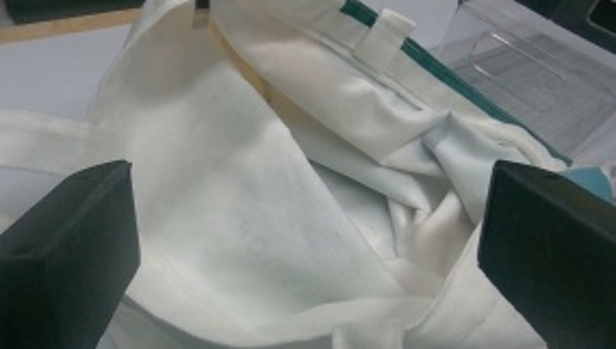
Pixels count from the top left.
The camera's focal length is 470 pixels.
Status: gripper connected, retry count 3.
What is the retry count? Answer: The retry count is 3.
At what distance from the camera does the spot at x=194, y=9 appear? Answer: Roughly 25.6 cm.
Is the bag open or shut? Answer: The bag is open.
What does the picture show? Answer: A white fabric bag lies on a light surface between two dark gripper fingers, with a clear plastic container behind it.
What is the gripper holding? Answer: Nothing that can be seen
